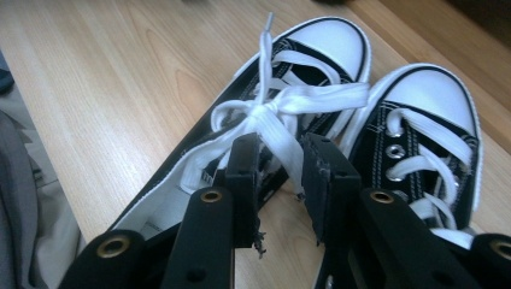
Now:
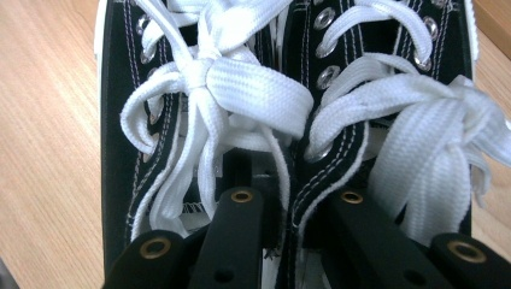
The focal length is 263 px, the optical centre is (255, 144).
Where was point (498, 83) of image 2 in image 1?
[503, 171]
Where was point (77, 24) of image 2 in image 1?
[182, 111]
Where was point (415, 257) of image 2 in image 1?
on the gripper
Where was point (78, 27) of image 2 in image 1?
[183, 113]
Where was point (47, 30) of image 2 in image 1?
[160, 114]
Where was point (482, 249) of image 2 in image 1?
on the gripper
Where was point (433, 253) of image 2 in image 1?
on the gripper
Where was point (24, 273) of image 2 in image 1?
out of view
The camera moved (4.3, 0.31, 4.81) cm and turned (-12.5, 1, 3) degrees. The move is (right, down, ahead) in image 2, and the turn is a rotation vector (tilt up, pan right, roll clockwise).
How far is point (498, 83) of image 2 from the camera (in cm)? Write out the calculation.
Same point in image 1: (503, 171)
Lens distortion: small
Corrected for the turn = (503, 171) rotated by (12.5, -1, -3) degrees = (496, 101)
Parallax in y = 101 - 83 = 18 px
Pixels from centre = 101 - 144 = -43 px
Depth = (focal length · move down - pixels from centre · move ahead) / parallax = (263 · 0.31 - (-43) · 4.81) / 18 = (81.53 - (-206.83)) / 18 = 288.36 / 18 = 16.0 cm
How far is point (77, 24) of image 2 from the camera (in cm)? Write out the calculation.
Same point in image 1: (182, 111)
Lens distortion: small
Corrected for the turn = (182, 111) rotated by (12.5, -1, -3) degrees = (170, 54)
Parallax in x = 170 - 77 = 93 px
Pixels from centre = 170 - 255 = -85 px
Depth = (focal length · move right - pixels from centre · move ahead) / parallax = (263 · 4.3 - (-85) · 4.81) / 93 = (1130.9 - (-408.85)) / 93 = 1539.75 / 93 = 16.6 cm
